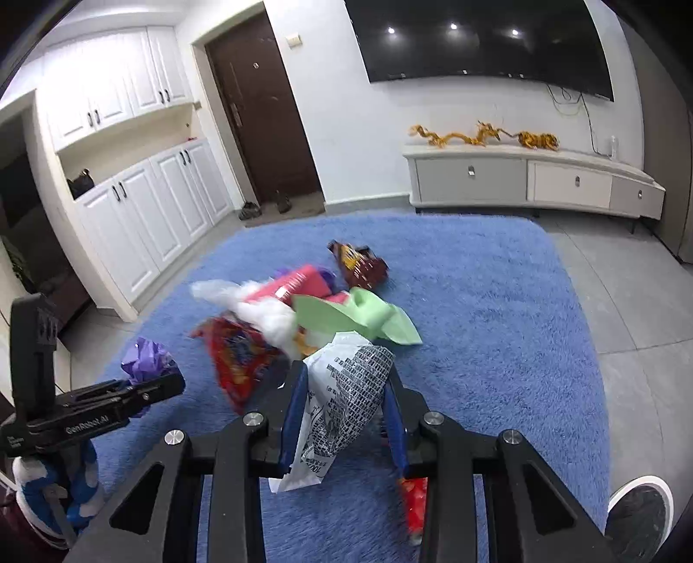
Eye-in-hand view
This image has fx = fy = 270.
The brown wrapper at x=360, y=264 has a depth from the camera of 26.3 centimeters.
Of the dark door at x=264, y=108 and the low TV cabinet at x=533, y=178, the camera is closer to the low TV cabinet.
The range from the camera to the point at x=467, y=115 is 109.4 centimeters.
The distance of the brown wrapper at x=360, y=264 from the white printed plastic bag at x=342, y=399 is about 17.8 centimeters.
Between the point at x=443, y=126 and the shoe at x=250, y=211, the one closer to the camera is the point at x=443, y=126.
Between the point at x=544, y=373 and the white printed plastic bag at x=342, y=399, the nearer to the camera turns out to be the white printed plastic bag at x=342, y=399.
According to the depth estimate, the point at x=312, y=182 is 225.2 centimeters from the camera.
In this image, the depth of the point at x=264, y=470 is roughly 6.4 centimeters.
